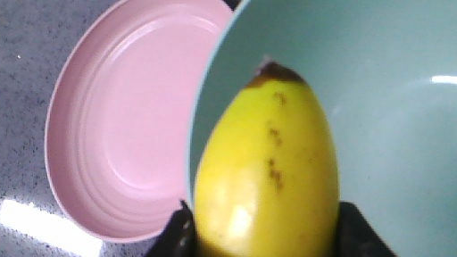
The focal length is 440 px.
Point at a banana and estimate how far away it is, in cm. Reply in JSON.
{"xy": [266, 183], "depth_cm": 9.0}
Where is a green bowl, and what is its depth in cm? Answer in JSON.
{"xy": [404, 93], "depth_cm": 24.5}
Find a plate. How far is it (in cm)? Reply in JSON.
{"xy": [128, 111], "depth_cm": 37.2}
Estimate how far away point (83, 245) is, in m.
0.36
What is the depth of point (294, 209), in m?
0.09
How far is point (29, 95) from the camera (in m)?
0.46
